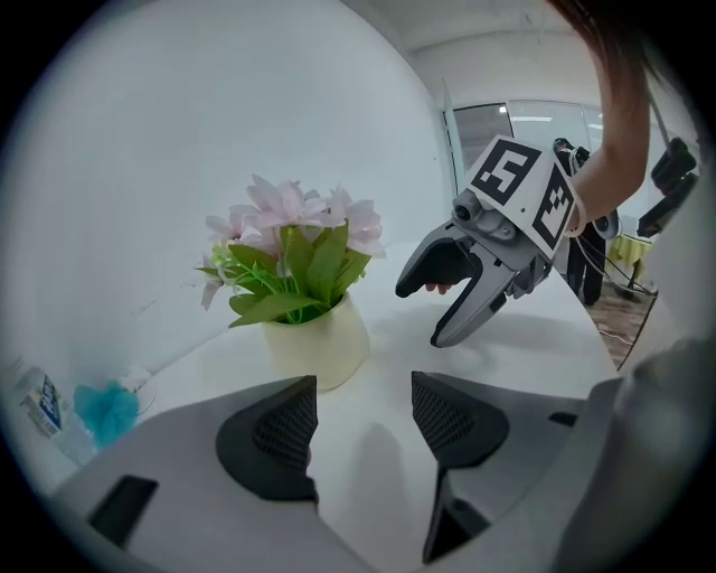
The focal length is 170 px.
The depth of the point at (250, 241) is 5.1 in.
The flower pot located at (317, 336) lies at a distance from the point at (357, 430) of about 3.5 in.
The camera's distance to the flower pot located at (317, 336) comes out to 5.4 in.
